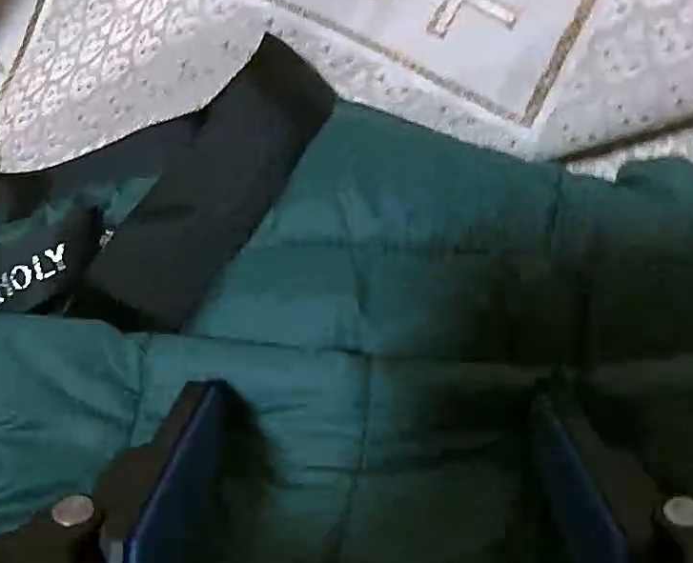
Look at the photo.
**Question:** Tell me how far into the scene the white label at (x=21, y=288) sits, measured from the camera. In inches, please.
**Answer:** 6 in.

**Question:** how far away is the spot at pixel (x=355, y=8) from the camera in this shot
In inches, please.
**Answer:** 6 in.

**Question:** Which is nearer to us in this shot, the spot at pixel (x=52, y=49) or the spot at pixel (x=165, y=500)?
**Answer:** The spot at pixel (x=165, y=500).

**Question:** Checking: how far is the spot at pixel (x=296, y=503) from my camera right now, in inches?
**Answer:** 4 in.

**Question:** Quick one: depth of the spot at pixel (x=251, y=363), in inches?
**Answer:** 5 in.

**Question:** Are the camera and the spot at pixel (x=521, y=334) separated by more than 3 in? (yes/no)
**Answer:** Yes.

